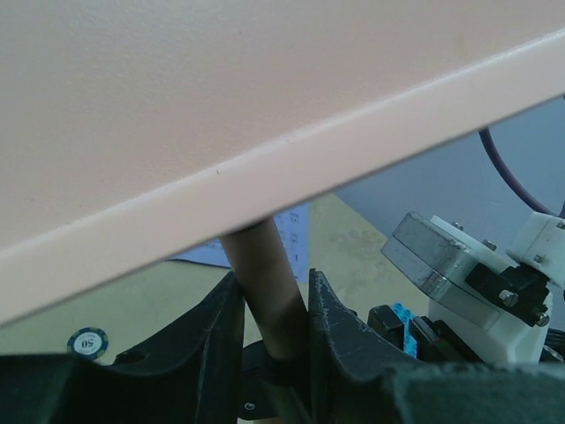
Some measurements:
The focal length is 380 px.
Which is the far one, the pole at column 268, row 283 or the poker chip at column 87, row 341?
the poker chip
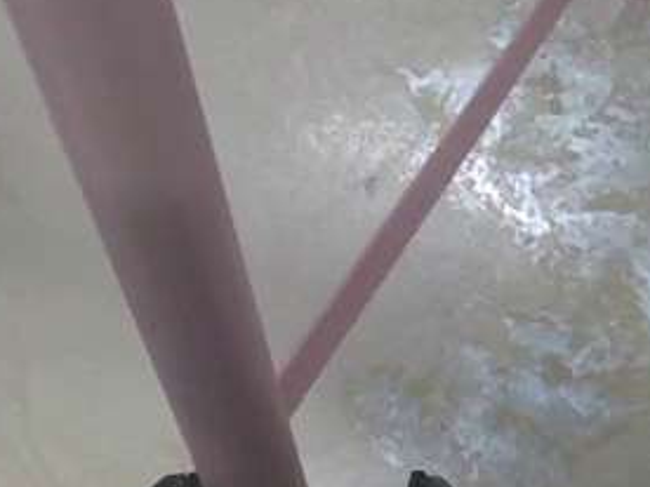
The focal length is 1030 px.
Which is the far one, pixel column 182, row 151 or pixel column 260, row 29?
pixel column 260, row 29
